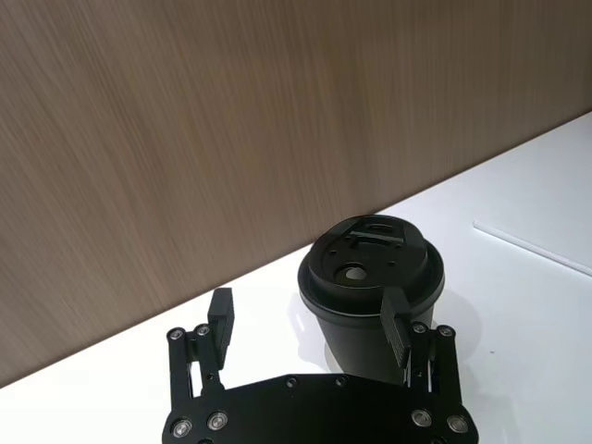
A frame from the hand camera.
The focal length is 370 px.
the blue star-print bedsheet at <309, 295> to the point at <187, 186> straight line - no blue star-print bedsheet visible
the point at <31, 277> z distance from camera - 11.9 inches
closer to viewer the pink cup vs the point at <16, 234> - pink cup not found
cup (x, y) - <369, 277>
